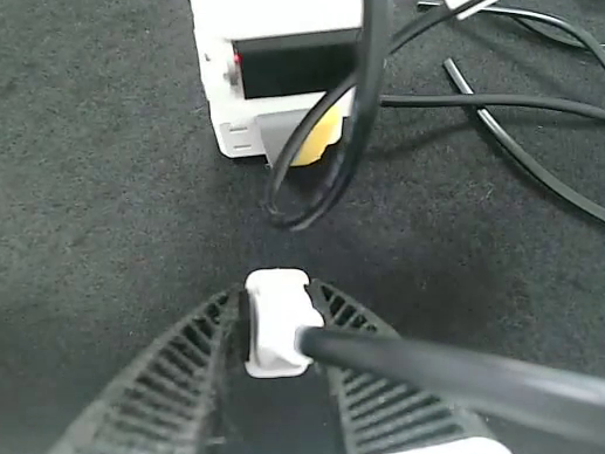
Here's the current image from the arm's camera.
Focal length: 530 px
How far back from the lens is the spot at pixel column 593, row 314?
8.0 inches

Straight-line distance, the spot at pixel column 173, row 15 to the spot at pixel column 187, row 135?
2.4 inches

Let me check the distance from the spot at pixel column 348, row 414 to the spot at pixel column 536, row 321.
5.4 inches

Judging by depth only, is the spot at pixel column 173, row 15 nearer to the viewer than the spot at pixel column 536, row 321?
no

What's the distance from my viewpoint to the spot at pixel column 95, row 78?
8.8 inches

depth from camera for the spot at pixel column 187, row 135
8.6 inches

